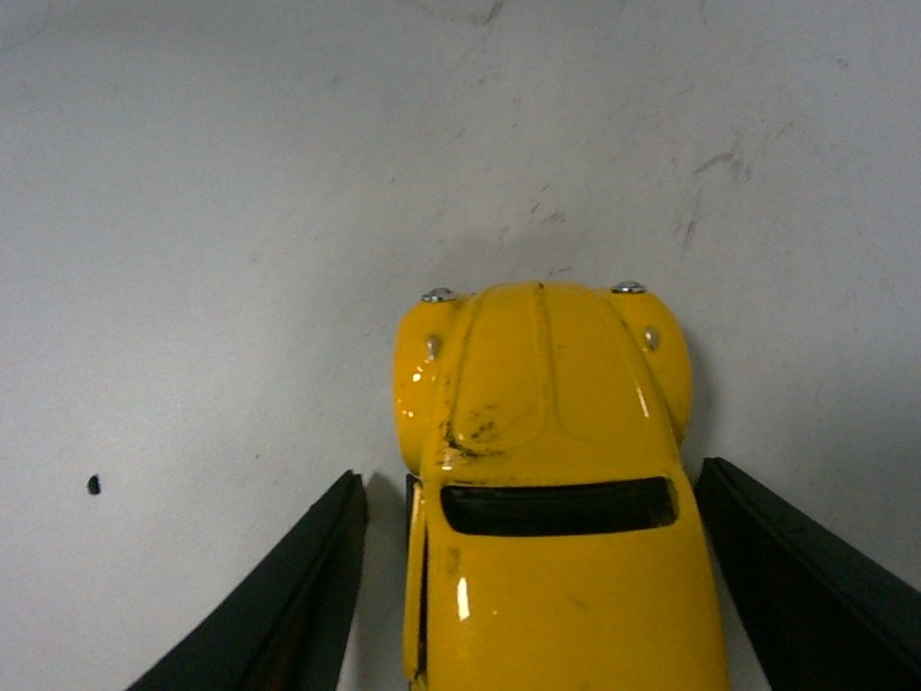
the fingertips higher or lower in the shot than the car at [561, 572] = higher
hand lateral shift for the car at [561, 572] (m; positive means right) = 0.005
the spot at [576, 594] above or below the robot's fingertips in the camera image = below
